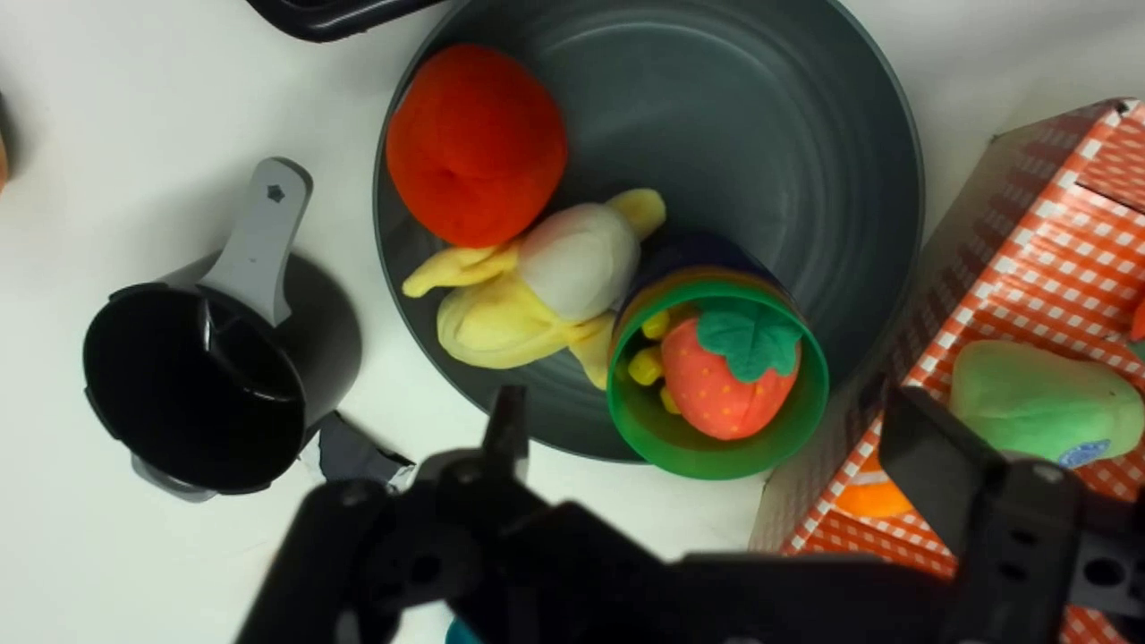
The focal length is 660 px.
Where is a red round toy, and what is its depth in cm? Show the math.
Position in the image: (478, 148)
Edge pixels: (429, 230), (522, 67)
Size in pixels = √((522 - 429)² + (230 - 67)²) = 188 px
Real size ≈ 7.8 cm
Depth = focal length · real size / size in pixels = 660 · 7.8 / 188 = 27.4 cm
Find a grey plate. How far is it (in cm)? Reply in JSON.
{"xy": [715, 54], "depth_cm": 29.5}
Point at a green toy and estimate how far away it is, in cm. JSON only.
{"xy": [1042, 402], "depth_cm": 28.2}
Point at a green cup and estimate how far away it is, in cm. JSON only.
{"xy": [715, 458], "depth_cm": 25.7}
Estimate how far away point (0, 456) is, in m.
0.471
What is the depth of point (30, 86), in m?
0.351
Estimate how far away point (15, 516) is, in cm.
49.6
